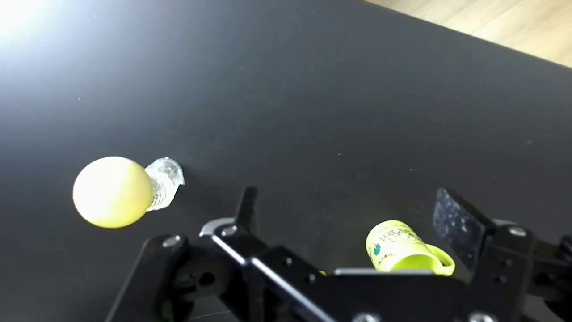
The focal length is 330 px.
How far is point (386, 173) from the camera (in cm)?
52.1
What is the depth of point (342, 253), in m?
0.563
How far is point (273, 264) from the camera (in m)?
0.090
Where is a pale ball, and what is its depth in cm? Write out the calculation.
Position in the image: (111, 192)
Edge pixels: (112, 156), (112, 227)
Size in the image = 227 − 156 = 71 px
Real size ≈ 7.2 cm
Distance from the camera = focal length × real size / size in the image = 330 × 7.2 / 71 = 33.5 cm
